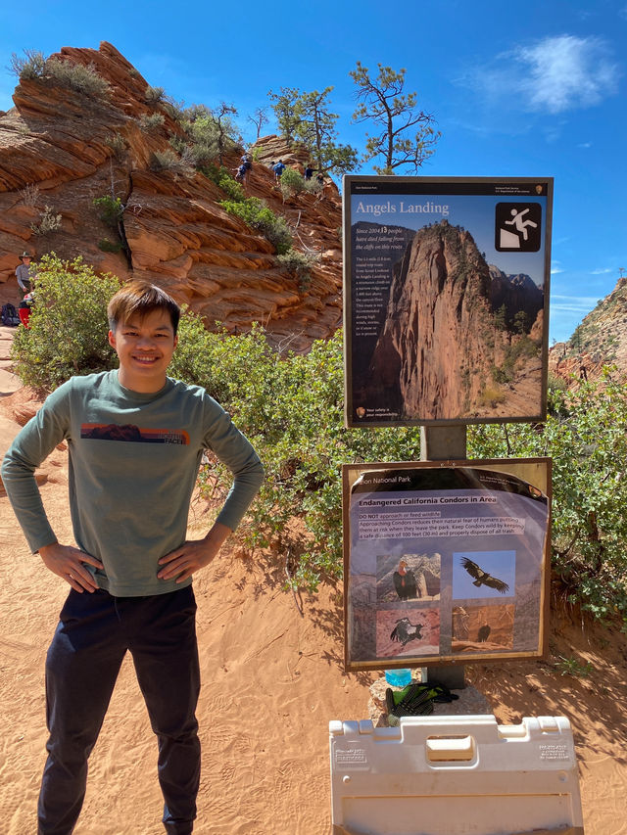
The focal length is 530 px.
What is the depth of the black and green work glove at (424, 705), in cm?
237.3
